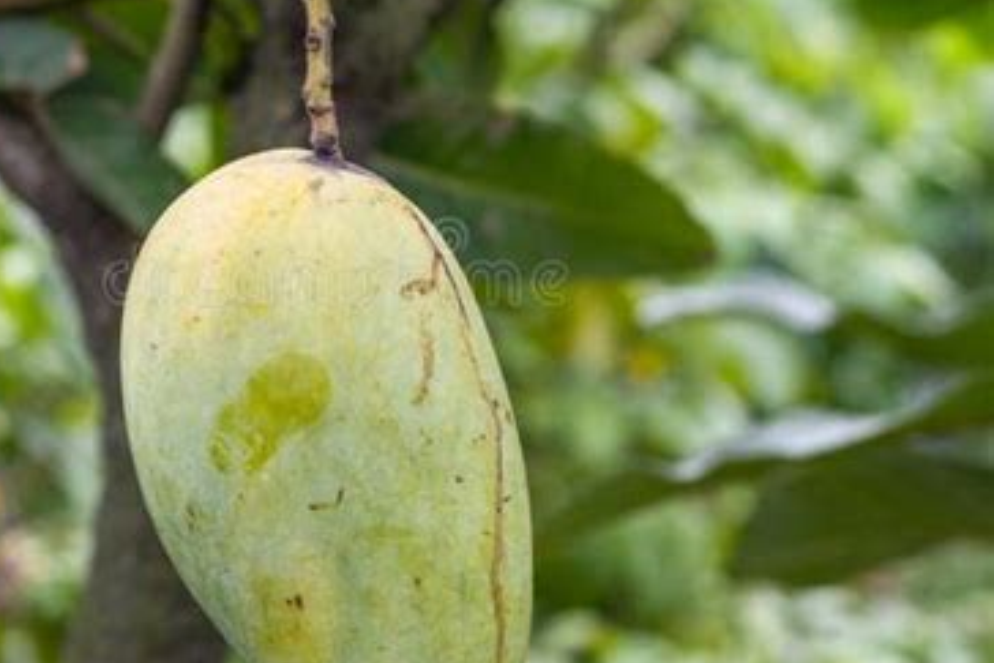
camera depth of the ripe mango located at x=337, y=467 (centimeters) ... 63.4
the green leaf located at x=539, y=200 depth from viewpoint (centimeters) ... 97.0
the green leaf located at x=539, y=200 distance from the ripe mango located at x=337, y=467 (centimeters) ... 34.4
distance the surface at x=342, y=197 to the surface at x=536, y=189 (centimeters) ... 32.1
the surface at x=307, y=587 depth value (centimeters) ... 63.6
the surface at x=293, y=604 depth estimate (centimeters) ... 63.8
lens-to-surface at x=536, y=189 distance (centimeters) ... 96.7
